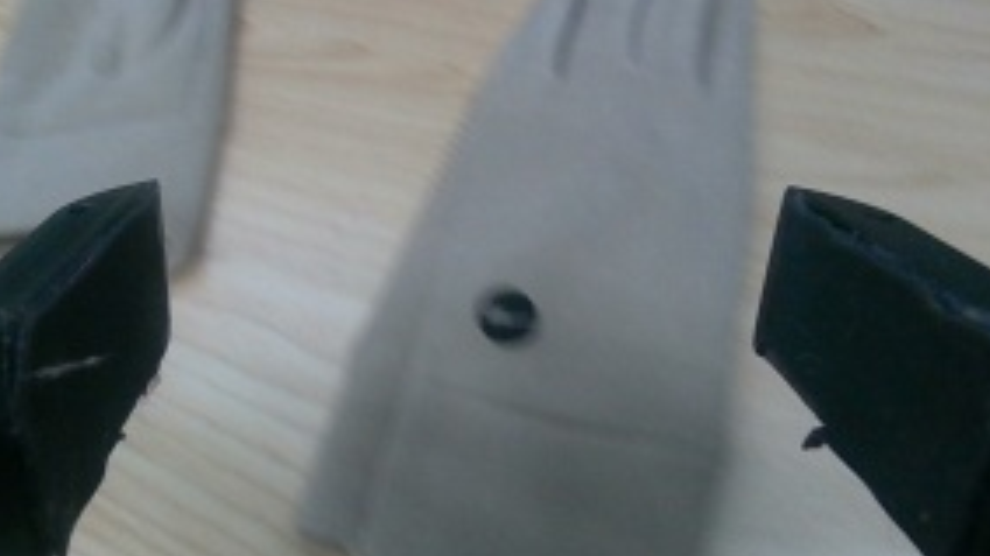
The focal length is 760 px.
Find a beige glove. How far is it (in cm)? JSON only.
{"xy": [515, 480], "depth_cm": 16.5}
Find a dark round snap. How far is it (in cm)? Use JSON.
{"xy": [505, 309], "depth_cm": 18.6}
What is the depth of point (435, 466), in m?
0.169
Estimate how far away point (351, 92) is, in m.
0.262
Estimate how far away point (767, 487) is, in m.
0.168
